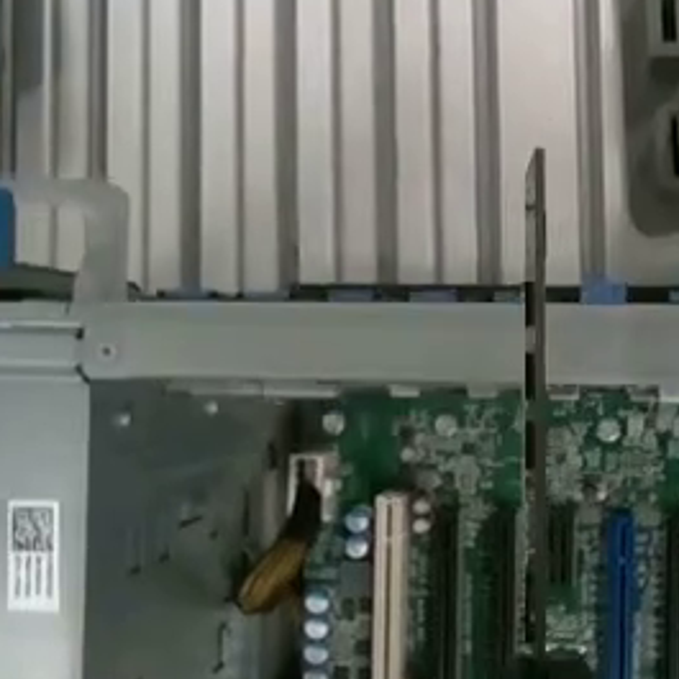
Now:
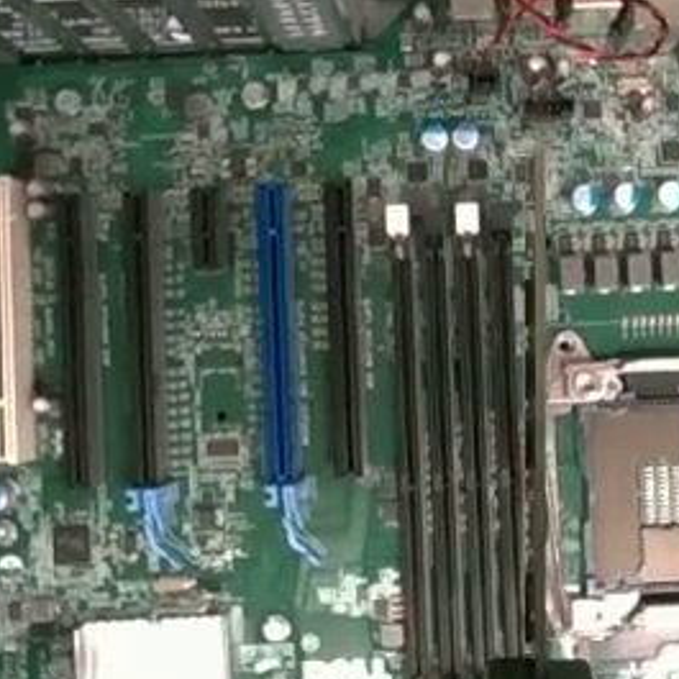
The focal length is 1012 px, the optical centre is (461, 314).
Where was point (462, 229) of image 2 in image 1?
out of view
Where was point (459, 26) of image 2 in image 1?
out of view
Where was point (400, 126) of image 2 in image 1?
out of view
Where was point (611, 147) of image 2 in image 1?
out of view
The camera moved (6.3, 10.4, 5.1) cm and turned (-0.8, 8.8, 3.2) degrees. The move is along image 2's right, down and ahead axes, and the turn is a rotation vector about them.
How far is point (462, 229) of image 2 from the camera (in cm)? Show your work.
In image 1: out of view, so can't triangulate
Estimated depth ~ 29.9 cm
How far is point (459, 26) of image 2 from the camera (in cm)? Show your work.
In image 1: out of view, so can't triangulate
Estimated depth ~ 31.5 cm
